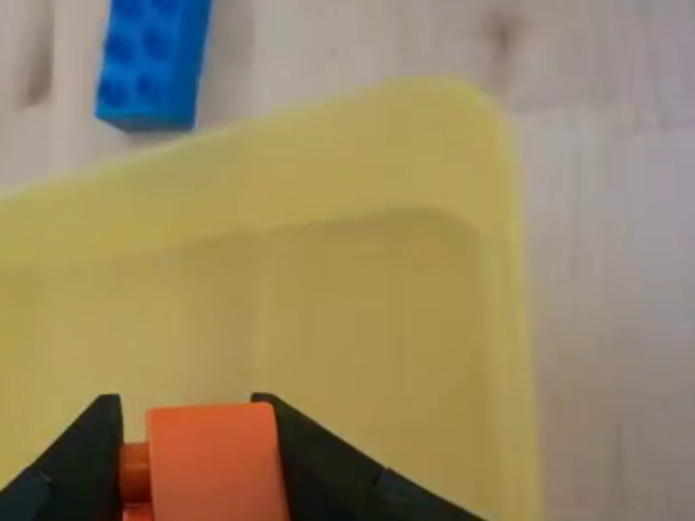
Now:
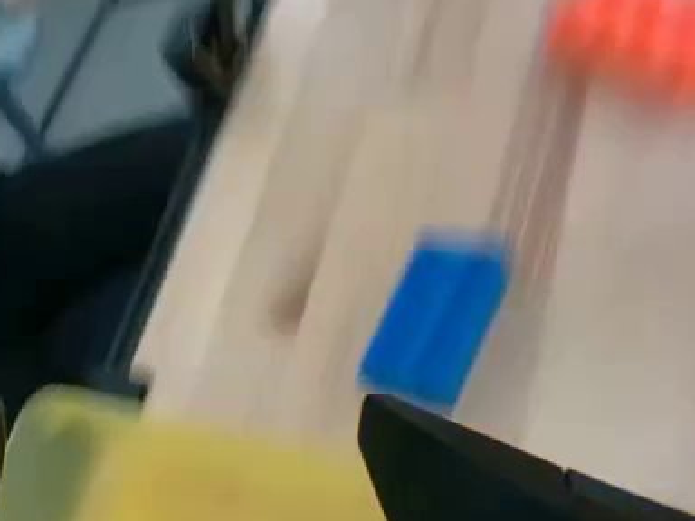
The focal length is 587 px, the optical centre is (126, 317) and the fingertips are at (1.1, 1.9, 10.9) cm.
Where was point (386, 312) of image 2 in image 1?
[107, 38]
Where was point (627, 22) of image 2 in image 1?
out of view
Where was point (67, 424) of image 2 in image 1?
out of view
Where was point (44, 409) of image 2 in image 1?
out of view
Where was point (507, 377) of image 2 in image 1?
[234, 70]
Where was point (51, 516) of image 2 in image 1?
out of view
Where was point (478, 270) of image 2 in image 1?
out of view
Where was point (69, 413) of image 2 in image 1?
out of view
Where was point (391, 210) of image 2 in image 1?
out of view
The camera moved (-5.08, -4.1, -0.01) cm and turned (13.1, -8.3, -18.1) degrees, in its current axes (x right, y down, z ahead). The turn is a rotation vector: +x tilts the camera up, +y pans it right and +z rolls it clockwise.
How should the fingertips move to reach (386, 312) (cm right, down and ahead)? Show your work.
In image 1: (107, 38)
Lens distortion: small
Corrected for the turn = (107, 38) rotated by (-13.1, 8.3, 18.1) degrees = (252, 204)
Shift in x = 252 - 386 = -134 px
Pixels from centre = 252 - 126 = 126 px
Depth = (focal length × move right - pixels from centre × move ahead) / shift = (587 × (-5.08) - 126 × (-0.01)) / (-134) = (-2981.96 - (-1.26)) / (-134) = -2980.7 / (-134) = 22.2 cm
Right of the camera = (x - centre x) × depth / focal length = (386 - 126) × 22.2 / 587 = 9.8 cm
Down from the camera = (y - centre y) × depth / focal length = (312 - 317) × 22.2 / 587 = -0.2 cm
Offset = (right, down, depth) - fingertips = (9.8, -0.2, 22.2) - (1.1, 1.9, 10.9) = (8.7, -2.1, 11.3) cm
Between the fingers? no
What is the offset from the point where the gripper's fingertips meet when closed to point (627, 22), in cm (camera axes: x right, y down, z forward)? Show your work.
In image 1: out of view, so can't triangulate
Depth ≈ 21.3 cm
Right of the camera ≈ 18.4 cm
Down from the camera ≈ -10.8 cm
Offset = (right, down, depth) - fingertips = (18.4, -10.8, 21.3) - (1.1, 1.9, 10.9) = (17.3, -12.7, 10.4) cm
Between the fingers? no
